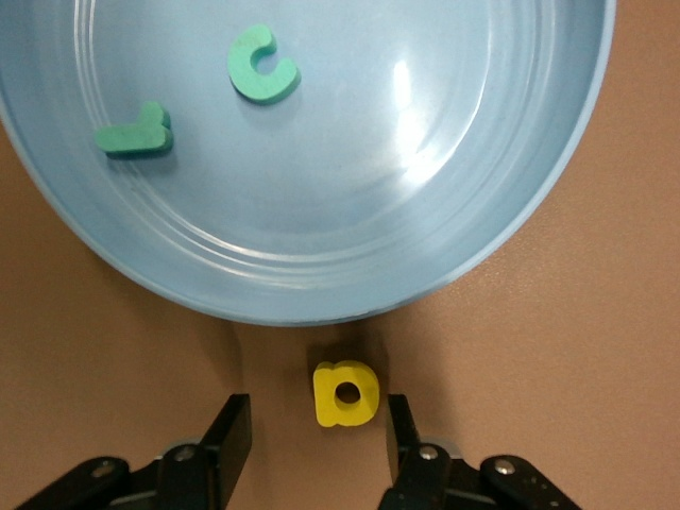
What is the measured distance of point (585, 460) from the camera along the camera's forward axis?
16.2 centimetres

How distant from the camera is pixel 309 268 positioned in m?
0.15

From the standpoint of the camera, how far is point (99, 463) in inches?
4.18

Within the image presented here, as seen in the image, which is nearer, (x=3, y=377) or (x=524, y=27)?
(x=524, y=27)

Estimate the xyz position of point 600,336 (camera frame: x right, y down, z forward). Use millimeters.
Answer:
(99, 29, 157)

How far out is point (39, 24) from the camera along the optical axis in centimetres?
14.0

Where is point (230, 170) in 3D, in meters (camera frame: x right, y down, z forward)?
(-0.042, -0.033, 0.153)

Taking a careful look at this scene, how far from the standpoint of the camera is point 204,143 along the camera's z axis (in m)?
0.15

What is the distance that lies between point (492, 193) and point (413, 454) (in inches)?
3.41

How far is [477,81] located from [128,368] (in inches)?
6.91

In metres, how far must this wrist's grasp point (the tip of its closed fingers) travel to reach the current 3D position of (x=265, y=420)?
0.02

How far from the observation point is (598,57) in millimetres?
123

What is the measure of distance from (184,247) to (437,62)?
0.11 meters

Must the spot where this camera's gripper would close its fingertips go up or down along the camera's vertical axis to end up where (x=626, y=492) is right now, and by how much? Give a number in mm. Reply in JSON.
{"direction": "down", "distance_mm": 30}

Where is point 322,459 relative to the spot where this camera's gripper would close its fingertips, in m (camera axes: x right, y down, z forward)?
(0.002, 0.020, 0.005)

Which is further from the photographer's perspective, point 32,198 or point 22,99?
point 32,198

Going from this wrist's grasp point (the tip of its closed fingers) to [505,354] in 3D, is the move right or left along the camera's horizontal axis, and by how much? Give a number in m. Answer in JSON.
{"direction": "right", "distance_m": 0.074}

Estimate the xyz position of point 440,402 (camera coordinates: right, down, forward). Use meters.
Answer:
(0.039, 0.057, 0.164)

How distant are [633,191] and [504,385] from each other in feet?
0.29

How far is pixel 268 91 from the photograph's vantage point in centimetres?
14.3

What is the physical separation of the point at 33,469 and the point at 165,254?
0.12m

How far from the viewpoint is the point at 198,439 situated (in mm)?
162

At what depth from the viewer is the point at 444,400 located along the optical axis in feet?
0.54

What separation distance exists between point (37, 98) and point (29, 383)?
0.12 m
